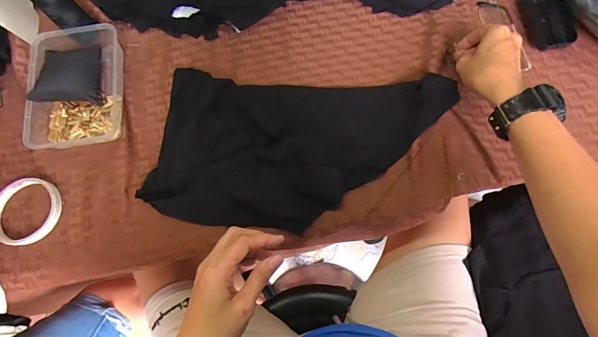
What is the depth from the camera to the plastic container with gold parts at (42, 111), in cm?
45.3
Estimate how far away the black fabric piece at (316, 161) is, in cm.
43.8
